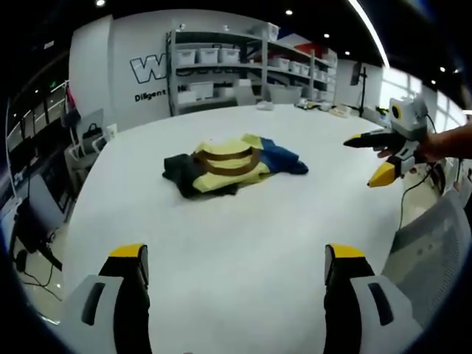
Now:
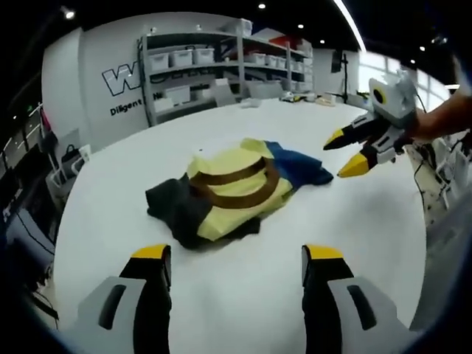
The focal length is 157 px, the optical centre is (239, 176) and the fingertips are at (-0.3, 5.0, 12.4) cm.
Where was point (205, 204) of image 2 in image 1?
[202, 170]
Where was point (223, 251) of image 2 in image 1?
[208, 201]
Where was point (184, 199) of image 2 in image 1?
[189, 164]
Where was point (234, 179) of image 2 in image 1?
[226, 158]
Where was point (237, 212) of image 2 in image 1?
[222, 177]
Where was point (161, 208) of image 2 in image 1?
[172, 170]
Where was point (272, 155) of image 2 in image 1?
[262, 148]
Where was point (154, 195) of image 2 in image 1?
[170, 162]
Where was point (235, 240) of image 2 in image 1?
[218, 197]
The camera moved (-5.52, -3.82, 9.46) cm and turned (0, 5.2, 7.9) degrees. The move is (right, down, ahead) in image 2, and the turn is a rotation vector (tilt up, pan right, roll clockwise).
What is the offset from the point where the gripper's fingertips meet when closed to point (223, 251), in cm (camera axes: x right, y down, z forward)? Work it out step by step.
Match in image 1: (208, 201)
Lens distortion: too large to triangulate
Depth ≈ 17.9 cm
Right of the camera ≈ -1.9 cm
Down from the camera ≈ 9.3 cm
From the fingertips = (right, down, depth) − fingertips = (-1.9, 9.3, 17.9) − (-0.3, 5.0, 12.4) = (-1.6, 4.3, 5.5) cm
Between the fingers? no
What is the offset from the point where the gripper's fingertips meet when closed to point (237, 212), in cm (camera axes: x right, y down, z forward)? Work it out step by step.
Match in image 1: (222, 177)
Lens distortion: small
Corrected for the turn = (222, 177) rotated by (0, -5.2, -7.9) degrees = (208, 180)
Disparity in y = 180 − 212 = -32 px
Pixels from centre = 180 − 176 = 4 px
Depth = (focal length × move down − pixels from centre × move ahead) ÷ disparity = (157 × (-3.82) − 4 × 9.46) ÷ (-32) = (-599.74 − 37.84) ÷ (-32) = -637.58 ÷ (-32) = 19.9 cm
Right of the camera = (x − centre x) × depth ÷ focal length = (237 − 239) × 19.9 ÷ 157 = -0.3 cm
Down from the camera = (y − centre y) × depth ÷ focal length = (212 − 176) × 19.9 ÷ 157 = 4.6 cm
From the fingertips = (right, down, depth) − fingertips = (-0.3, 4.6, 19.9) − (-0.3, 5.0, 12.4) = (0.0, -0.4, 7.5) cm
Between the fingers? no
